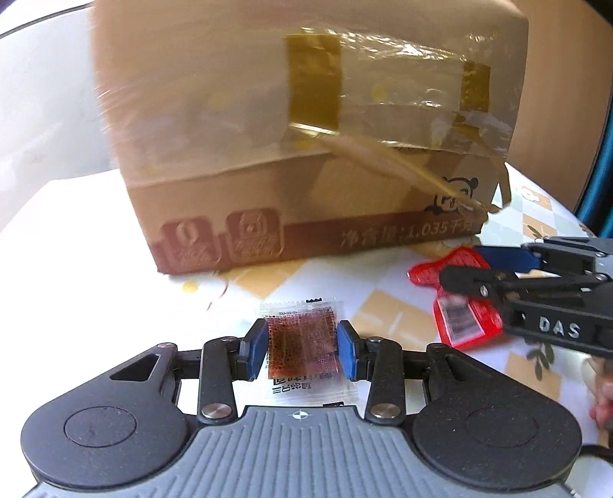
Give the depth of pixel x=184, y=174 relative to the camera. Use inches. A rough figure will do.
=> Approximately 7 inches
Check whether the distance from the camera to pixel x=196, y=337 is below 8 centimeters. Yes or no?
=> No
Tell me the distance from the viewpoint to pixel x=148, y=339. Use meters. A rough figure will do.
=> Approximately 0.18 meters
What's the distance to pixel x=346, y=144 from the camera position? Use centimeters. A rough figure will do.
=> Approximately 18 centimeters
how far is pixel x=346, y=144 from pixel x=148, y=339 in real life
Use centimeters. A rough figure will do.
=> Approximately 20 centimeters
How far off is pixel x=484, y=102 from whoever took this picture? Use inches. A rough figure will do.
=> Approximately 7 inches
